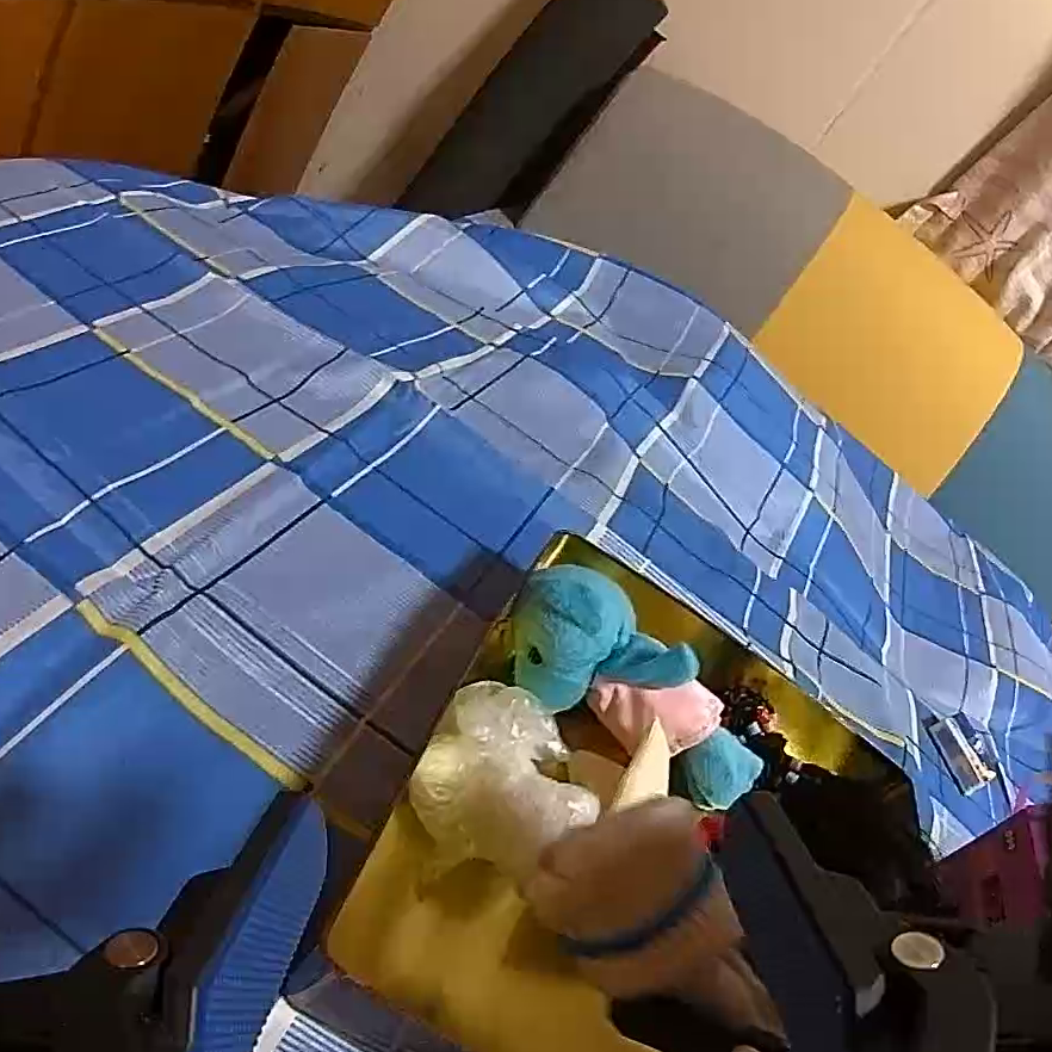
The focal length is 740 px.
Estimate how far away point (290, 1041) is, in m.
0.201
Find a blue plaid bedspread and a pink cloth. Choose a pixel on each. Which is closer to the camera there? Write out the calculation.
Blue plaid bedspread: at (31, 518), depth: about 28.0 cm
Pink cloth: at (693, 711), depth: about 33.1 cm
Comparison: 28.0 < 33.1
Answer: blue plaid bedspread
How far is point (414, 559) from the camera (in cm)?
39.6
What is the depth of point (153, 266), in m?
0.456
